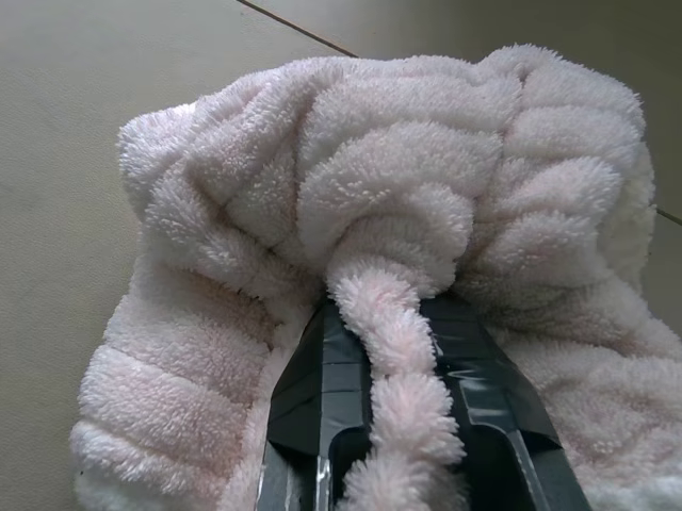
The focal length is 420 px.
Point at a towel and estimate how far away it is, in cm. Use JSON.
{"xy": [377, 185], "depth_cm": 6.8}
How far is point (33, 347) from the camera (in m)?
0.099
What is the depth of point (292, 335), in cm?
8.8
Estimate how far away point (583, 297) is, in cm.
7.6
